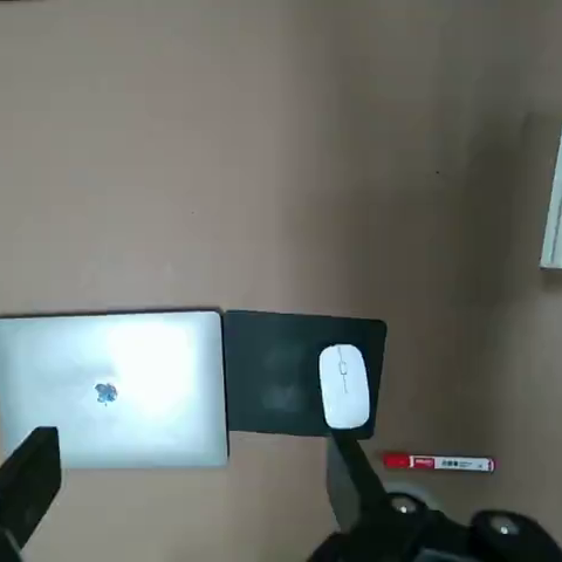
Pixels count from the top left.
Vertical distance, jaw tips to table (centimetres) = 42.5
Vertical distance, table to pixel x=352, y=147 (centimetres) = 0.0
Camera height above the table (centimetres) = 57.1
